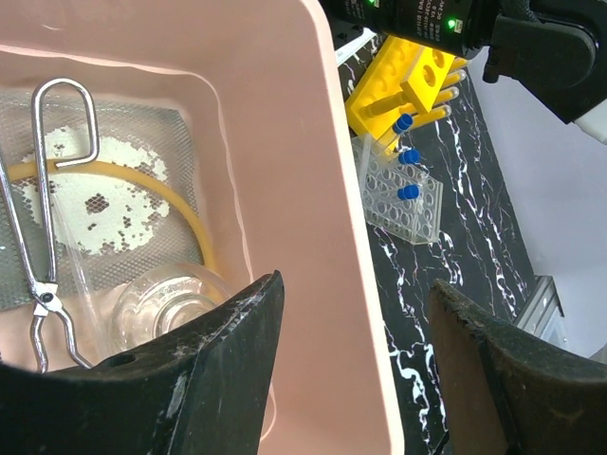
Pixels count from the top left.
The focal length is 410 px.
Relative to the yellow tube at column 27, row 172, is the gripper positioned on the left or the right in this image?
Right
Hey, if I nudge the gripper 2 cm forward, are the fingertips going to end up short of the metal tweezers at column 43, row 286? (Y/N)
Y
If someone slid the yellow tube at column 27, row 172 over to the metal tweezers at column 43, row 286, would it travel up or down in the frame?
Down
